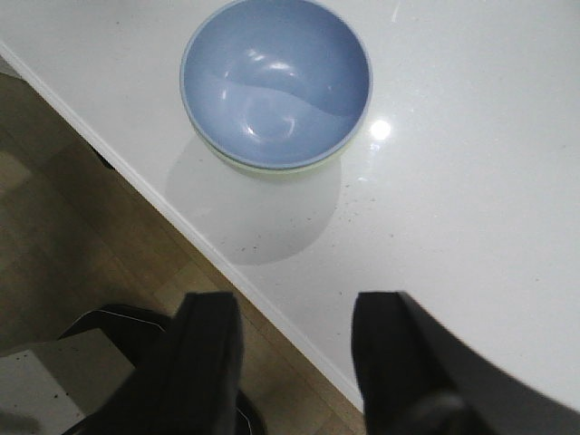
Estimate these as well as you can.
Quick one: the spot at pixel (38,169) or the spot at pixel (178,112), which is farther out from the camera?
The spot at pixel (38,169).

What distance separates the spot at pixel (526,307) from the camera? Roughly is fine.
33 centimetres.

Now determine: the spot at pixel (478,316) or the spot at pixel (103,103), which is farther from the camera?
The spot at pixel (103,103).

How far away does the spot at pixel (353,343) sit from the point where this was shot? Roughly is fine.
11 centimetres.

